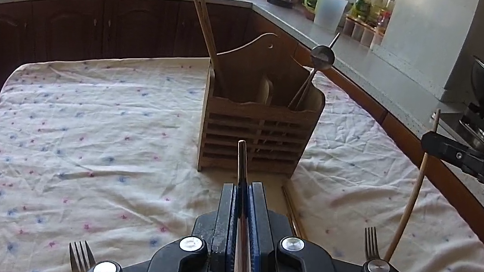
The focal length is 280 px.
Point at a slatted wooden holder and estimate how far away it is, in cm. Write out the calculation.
Position in the image: (276, 134)
Opposite edges: (255, 170), (272, 34)
Span in the image = sqrt((272 - 255)^2 + (170 - 34)^2) = 137 px
Physical span: about 19.0 cm
Depth = focal length * physical span / span in the image = 280 * 19.0 / 137 = 38.8 cm
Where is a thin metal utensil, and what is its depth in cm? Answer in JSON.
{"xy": [321, 54], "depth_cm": 35.7}
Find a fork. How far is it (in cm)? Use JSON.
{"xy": [80, 254], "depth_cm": 22.6}
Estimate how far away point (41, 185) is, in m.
0.283
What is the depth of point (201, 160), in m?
0.372
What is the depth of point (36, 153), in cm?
32.0
